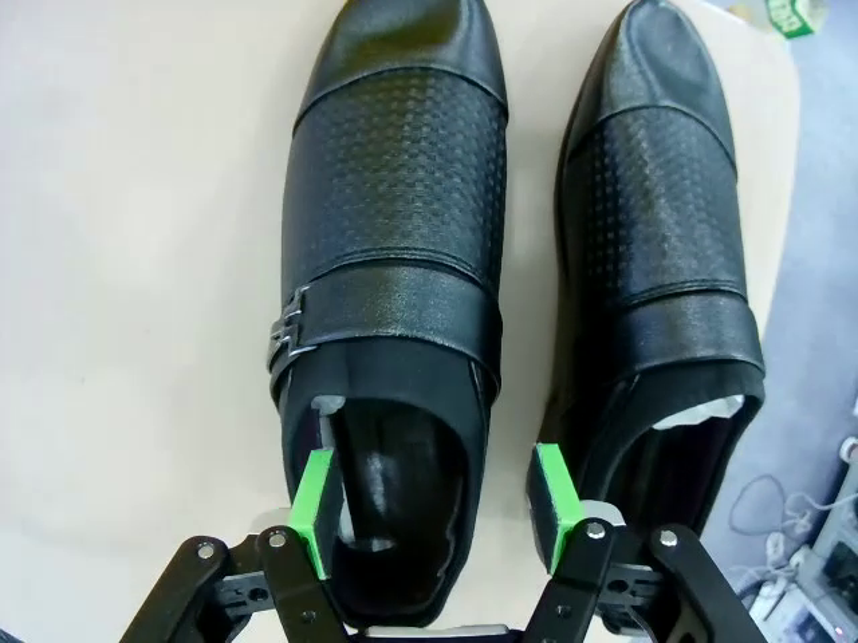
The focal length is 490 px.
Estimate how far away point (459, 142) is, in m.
0.153
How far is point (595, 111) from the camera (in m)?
0.172
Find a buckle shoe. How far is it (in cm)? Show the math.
Position in the image: (389, 200)
Edges: (282, 308), (500, 314)
Apparent size = √((500 - 282)² + (314 - 308)²) = 218 px
True size ≈ 6.9 cm
Distance from the camera = focal length · true size / apparent size = 490 · 6.9 / 218 = 15.5 cm
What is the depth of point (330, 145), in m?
0.160
